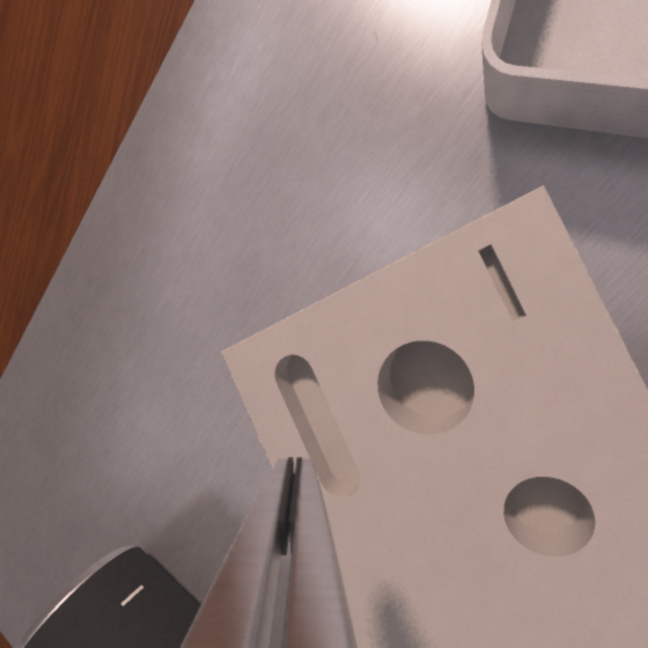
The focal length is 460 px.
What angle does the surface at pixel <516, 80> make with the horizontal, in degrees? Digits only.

89

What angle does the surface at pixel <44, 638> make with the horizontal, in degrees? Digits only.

30

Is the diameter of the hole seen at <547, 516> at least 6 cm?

No.

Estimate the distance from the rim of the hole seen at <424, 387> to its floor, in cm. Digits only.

2

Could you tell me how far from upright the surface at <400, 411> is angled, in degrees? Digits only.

1

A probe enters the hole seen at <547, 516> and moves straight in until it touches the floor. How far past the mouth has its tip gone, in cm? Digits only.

2

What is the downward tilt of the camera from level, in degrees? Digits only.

69

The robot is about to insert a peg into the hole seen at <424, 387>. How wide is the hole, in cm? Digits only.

4

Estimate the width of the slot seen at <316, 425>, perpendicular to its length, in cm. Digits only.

2

